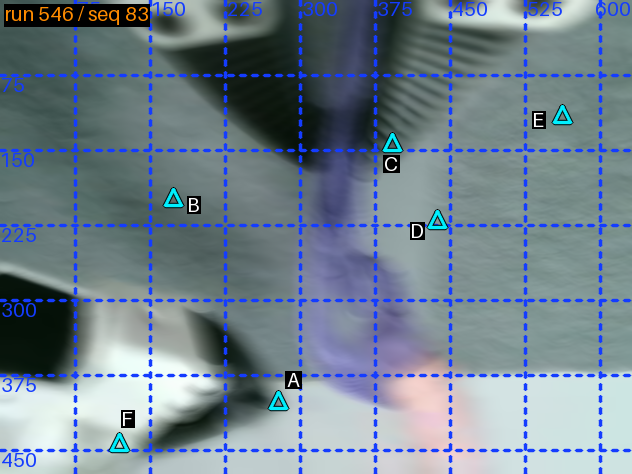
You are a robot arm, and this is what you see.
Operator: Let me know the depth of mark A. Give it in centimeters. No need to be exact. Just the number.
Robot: 51
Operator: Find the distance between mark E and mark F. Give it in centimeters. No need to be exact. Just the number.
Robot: 31
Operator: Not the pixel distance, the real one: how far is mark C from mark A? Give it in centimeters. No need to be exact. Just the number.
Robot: 46
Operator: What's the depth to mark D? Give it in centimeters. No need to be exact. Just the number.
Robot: 36
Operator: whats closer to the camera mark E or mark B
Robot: mark E
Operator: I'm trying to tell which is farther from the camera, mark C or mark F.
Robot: mark F
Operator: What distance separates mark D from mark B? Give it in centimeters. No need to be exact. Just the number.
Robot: 23
